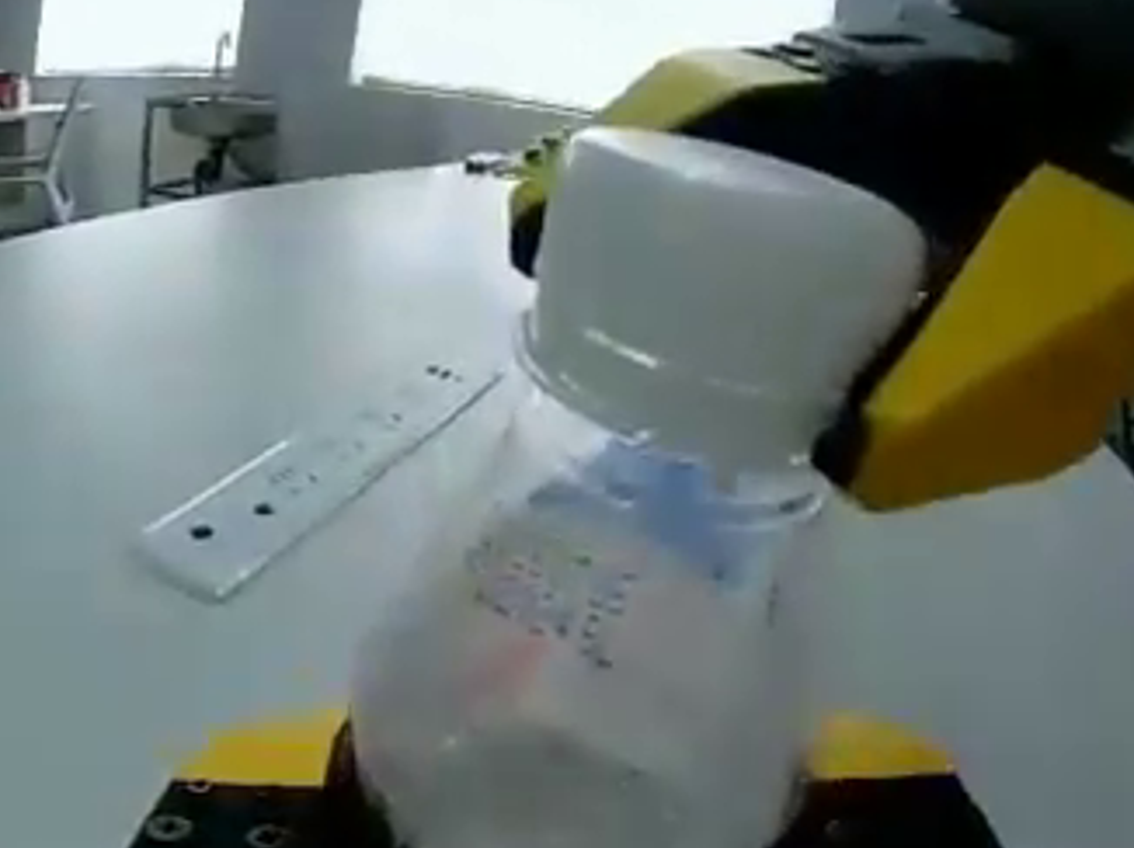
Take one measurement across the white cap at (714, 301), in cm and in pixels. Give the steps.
Physical size ~ 3.5 cm
Edges: (545, 247), (869, 351)
Size in pixels = sqrt((869 - 545)**2 + (351 - 247)**2) = 340 px
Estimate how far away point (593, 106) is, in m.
2.458
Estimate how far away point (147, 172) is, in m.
2.600
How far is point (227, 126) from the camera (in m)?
2.588
